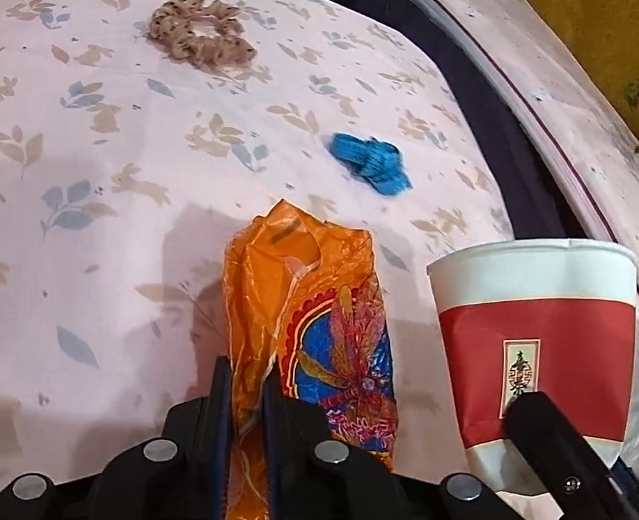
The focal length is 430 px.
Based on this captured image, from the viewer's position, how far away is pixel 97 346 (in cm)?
14.0

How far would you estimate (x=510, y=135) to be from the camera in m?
0.567

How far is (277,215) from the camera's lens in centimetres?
12.8

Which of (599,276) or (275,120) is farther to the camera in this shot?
(275,120)

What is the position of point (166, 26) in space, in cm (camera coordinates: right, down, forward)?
(-9.2, -14.9, 22.9)

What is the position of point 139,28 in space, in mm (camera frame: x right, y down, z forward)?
(-114, -155, 237)

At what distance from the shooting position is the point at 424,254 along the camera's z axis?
24.8cm

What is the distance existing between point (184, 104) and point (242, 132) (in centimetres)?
3.7

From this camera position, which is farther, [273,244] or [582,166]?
[582,166]

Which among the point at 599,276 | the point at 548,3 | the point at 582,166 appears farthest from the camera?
the point at 548,3

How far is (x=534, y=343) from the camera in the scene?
0.437ft

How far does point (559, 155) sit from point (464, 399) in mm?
392

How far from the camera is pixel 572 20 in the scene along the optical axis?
0.883 metres

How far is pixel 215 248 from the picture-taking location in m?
0.184

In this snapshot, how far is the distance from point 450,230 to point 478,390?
0.155m

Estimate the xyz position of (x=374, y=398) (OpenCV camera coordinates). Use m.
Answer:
(0.021, 0.050, 0.150)

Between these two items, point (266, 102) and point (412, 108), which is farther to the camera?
point (412, 108)

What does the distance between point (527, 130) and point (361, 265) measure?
0.384 meters

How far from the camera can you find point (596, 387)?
0.127 metres

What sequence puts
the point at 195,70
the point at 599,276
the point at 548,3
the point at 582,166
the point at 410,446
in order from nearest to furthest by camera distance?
the point at 599,276 → the point at 410,446 → the point at 195,70 → the point at 582,166 → the point at 548,3

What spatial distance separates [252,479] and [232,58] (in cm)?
24.4

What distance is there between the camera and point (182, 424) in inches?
3.34

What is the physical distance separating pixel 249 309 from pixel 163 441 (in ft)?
0.165
